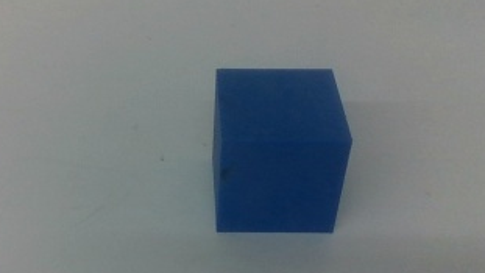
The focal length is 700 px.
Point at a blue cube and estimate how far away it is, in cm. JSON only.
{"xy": [279, 148], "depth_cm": 25.7}
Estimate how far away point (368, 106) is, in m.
0.352
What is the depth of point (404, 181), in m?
0.310
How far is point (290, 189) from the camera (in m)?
0.271
